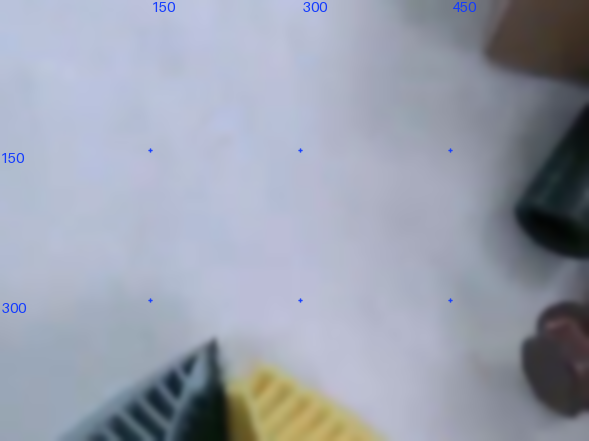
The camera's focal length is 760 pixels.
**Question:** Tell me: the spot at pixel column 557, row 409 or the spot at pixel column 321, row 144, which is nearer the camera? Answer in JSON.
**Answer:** {"answer": "spot at pixel column 557, row 409"}

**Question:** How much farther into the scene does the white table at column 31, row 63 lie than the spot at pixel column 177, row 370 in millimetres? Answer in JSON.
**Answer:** {"answer_mm": 64}

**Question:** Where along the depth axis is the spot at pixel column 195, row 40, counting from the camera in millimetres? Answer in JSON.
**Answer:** {"answer_mm": 187}

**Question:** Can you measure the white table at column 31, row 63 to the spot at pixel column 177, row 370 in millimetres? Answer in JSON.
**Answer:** {"answer_mm": 100}

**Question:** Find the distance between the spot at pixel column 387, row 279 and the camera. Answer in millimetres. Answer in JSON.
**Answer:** {"answer_mm": 170}

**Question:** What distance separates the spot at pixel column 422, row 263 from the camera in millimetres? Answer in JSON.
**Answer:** {"answer_mm": 171}

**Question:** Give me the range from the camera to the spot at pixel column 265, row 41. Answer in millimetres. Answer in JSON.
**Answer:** {"answer_mm": 188}

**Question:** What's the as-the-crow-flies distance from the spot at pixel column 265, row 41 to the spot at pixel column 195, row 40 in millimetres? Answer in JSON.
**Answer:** {"answer_mm": 17}

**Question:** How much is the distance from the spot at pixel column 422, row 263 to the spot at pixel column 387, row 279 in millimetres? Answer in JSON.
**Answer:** {"answer_mm": 9}

